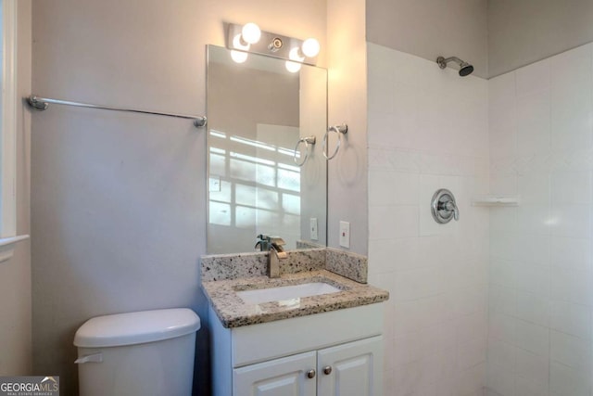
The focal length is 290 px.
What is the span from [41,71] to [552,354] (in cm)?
263

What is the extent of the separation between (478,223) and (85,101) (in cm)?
206

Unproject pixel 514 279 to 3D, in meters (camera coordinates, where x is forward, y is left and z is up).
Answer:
(1.61, -1.21, -0.45)

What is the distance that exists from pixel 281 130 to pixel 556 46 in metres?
1.43

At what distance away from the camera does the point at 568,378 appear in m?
1.39

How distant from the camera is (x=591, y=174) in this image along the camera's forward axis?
1.31 metres

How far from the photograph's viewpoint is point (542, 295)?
1.49 meters

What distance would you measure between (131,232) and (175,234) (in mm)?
179

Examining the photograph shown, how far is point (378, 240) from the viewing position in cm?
135

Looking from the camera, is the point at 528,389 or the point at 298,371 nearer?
the point at 298,371

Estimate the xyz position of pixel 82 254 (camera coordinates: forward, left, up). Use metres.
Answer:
(1.19, 0.88, -0.23)

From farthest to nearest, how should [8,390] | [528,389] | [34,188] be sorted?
1. [528,389]
2. [34,188]
3. [8,390]

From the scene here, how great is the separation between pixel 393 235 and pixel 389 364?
614 millimetres

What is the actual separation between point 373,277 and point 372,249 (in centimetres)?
13

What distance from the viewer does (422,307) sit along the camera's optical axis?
4.85 feet

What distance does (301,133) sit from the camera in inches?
66.1

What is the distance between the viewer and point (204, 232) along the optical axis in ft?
4.54

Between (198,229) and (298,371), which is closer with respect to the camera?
(298,371)

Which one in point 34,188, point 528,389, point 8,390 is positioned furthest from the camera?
point 528,389

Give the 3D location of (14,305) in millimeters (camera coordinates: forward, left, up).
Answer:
(1005, 977, -372)

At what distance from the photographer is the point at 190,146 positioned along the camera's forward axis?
53.4 inches

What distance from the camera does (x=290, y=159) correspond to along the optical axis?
1.64 meters
